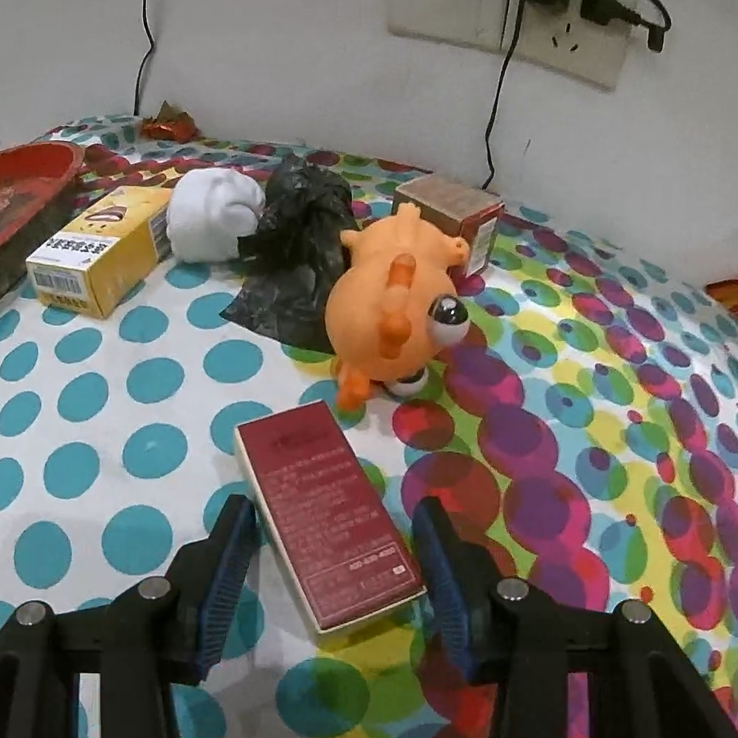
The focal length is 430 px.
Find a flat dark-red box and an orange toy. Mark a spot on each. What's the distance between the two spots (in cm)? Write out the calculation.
Flat dark-red box: pixel (332, 509), depth ≈ 10.3 cm
Orange toy: pixel (395, 306), depth ≈ 12.4 cm
Gap across the image ≈ 5.7 cm
Depth gap = 12.4 − 10.3 = 2.1 cm
Total distance = √(gap across the image² + depth gap²) = √(5.7² + 2.1²) = 6.1 cm
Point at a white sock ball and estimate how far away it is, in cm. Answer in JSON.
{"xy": [214, 217], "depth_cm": 18.3}
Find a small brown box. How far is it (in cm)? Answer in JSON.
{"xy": [447, 217], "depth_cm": 17.7}
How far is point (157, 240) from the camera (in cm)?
20.9
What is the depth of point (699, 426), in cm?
15.9
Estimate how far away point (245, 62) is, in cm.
29.9
